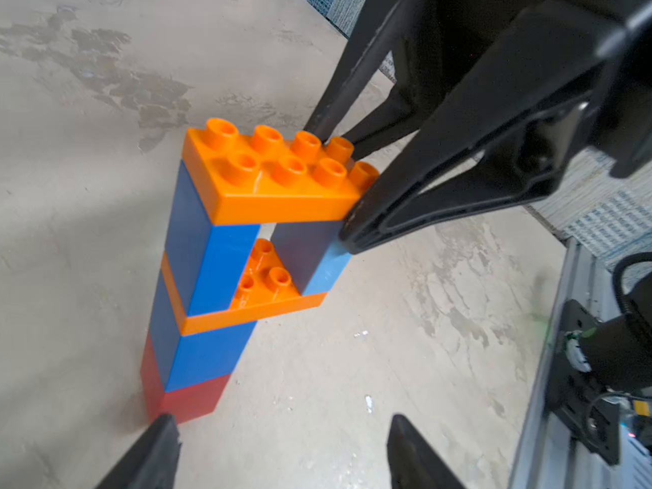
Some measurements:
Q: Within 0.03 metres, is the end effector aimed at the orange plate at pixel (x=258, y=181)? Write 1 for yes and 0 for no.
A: 0
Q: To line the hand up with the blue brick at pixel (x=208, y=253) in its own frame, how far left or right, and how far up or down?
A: Aligning the claw with the blue brick at pixel (x=208, y=253) in the gripper's frame takes 2.2 centimetres to the left and 4.3 centimetres up.
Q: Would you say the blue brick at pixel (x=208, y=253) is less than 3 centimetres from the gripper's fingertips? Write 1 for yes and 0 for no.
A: 0
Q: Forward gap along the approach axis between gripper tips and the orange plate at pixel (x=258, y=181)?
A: 2.8 centimetres more.
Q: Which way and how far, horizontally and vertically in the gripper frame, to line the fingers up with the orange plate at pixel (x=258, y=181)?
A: It's 0.7 centimetres to the left and 6.0 centimetres up in the gripper's frame.
